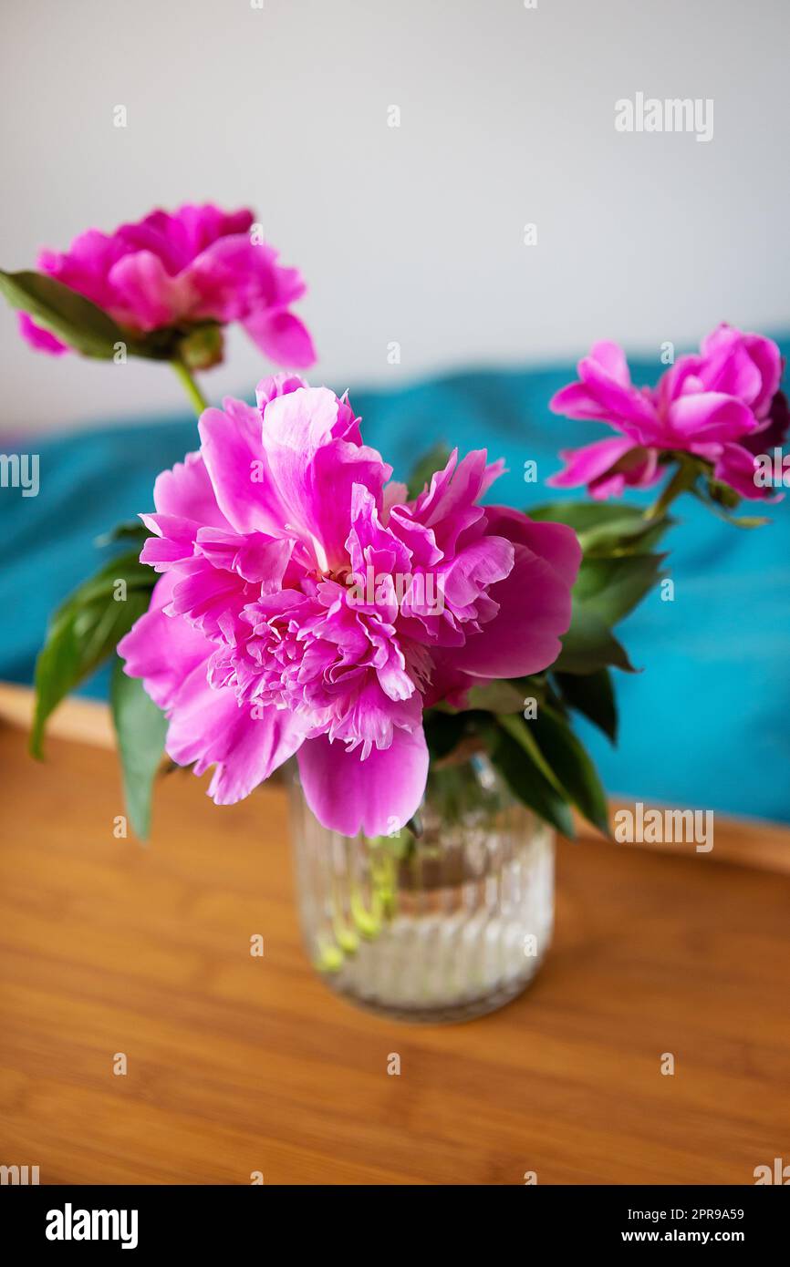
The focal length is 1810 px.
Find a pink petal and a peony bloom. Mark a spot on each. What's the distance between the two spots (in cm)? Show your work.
Pink petal: at (525, 601), depth ≈ 52.7 cm
Peony bloom: at (331, 603), depth ≈ 49.6 cm
Gap across the image ≈ 5.6 cm
Depth gap = 52.7 - 49.6 = 3.1 cm
Straight-line distance = √(gap across the image² + depth gap²) = √(5.6² + 3.1²) = 6.4 cm
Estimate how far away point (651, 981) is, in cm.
77.2
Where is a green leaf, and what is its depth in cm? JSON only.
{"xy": [87, 635], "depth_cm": 70.4}
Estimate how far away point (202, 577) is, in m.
0.498
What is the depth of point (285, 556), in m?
0.502
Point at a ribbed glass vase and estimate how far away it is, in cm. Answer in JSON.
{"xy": [430, 901], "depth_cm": 73.5}
